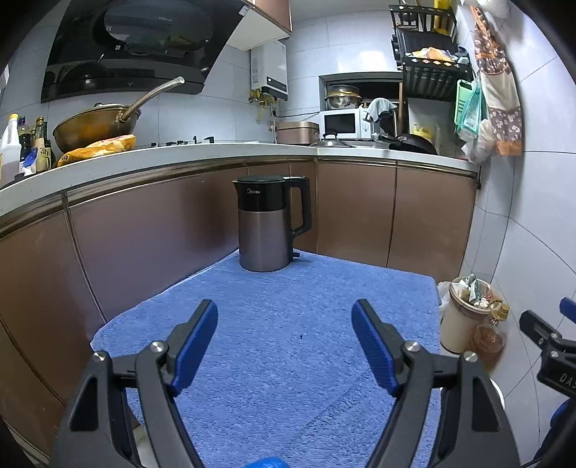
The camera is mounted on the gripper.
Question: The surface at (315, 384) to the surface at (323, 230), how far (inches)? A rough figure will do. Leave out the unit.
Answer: 43

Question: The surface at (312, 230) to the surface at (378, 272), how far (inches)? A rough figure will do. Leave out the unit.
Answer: 29

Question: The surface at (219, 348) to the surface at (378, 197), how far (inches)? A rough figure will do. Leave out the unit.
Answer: 41

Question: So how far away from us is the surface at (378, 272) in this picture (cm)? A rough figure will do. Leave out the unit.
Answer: 55

